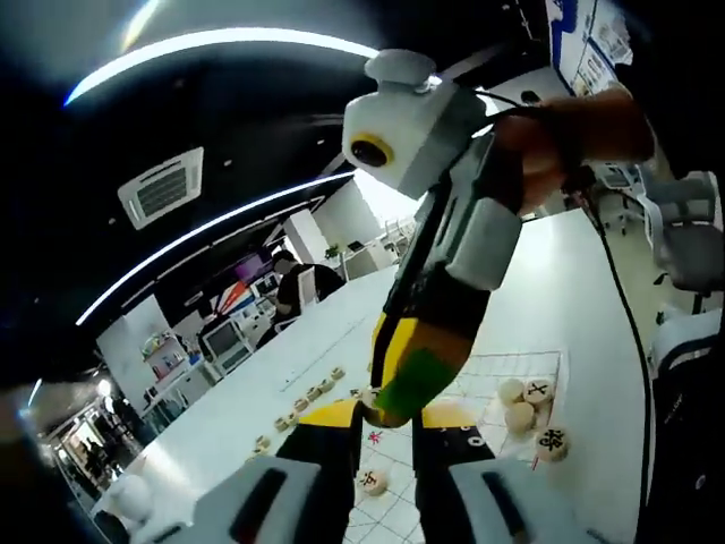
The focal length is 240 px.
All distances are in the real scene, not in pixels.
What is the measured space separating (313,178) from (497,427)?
5.348 meters

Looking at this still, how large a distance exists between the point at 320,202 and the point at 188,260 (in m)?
3.745

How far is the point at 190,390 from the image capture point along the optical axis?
84.11 inches

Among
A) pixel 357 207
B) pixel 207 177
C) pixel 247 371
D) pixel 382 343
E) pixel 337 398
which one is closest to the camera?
pixel 382 343

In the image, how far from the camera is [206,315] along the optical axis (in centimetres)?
214.3

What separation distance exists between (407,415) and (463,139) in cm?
12.5

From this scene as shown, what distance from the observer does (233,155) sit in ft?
7.189

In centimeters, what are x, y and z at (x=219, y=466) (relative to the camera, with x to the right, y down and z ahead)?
(-28.5, 30.5, 26.2)

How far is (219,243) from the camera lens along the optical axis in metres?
4.307

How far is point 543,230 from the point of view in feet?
1.632

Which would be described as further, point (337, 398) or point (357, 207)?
point (357, 207)

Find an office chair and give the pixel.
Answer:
[685,227]

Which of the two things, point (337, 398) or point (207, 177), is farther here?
point (207, 177)

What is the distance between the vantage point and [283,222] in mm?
5967

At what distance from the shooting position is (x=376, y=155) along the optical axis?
115 millimetres

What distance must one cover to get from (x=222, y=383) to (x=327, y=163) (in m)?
4.717

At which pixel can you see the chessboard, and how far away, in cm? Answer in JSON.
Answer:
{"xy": [499, 368], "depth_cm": 22.6}

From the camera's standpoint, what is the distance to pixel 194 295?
467.2cm

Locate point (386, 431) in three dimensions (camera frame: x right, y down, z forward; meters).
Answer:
(0.006, 0.149, 0.228)
